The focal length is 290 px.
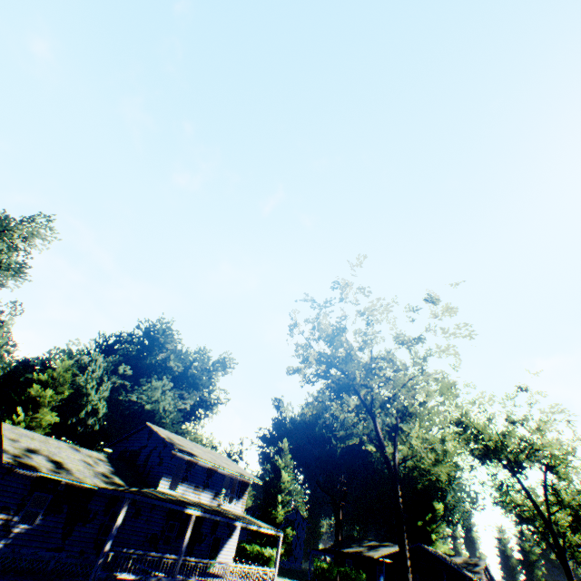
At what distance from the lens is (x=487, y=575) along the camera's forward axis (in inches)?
1654

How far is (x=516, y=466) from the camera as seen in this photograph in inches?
1502

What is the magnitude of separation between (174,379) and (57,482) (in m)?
29.3

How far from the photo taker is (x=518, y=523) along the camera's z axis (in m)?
48.4

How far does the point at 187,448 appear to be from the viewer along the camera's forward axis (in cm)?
2567

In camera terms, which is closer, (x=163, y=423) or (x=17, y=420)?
(x=17, y=420)

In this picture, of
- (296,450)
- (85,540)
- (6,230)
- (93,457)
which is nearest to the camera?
(85,540)

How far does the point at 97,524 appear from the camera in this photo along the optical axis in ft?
62.7

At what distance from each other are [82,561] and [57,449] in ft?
23.4

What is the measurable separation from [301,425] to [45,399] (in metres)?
58.4

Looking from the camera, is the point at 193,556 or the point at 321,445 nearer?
the point at 193,556

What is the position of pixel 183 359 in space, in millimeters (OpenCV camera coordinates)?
(-18359, 11797, 50000)

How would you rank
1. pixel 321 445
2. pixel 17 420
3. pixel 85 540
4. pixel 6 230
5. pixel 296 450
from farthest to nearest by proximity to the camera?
1. pixel 296 450
2. pixel 321 445
3. pixel 6 230
4. pixel 17 420
5. pixel 85 540

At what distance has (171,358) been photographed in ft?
149

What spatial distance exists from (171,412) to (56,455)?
1770 cm

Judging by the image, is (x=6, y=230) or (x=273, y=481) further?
(x=273, y=481)

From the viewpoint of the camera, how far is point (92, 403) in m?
34.8

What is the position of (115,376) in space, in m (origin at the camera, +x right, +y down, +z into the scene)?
(-24.85, 12.20, 41.31)

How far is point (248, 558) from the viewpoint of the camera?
139 ft

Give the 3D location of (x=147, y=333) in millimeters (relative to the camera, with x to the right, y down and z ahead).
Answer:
(-23794, 7176, 48344)

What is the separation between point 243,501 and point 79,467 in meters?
15.9

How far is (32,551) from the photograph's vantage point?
1636 cm

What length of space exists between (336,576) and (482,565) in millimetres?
20758
